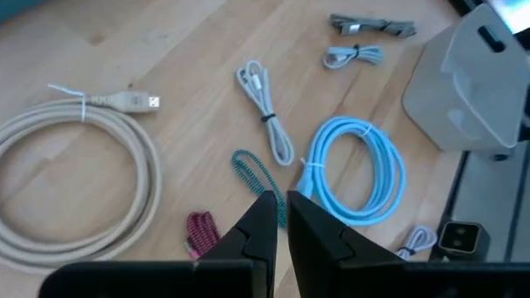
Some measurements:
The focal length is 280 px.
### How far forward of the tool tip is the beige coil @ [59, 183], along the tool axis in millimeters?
107 mm

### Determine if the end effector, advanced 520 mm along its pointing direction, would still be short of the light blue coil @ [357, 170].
no

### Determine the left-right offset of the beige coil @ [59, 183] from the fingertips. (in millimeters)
168 mm left

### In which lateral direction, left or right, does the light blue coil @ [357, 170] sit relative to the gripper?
right

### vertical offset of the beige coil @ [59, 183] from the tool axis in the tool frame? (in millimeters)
47 mm down

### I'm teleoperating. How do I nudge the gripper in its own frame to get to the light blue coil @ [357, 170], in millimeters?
121 mm right / 91 mm down / 234 mm forward

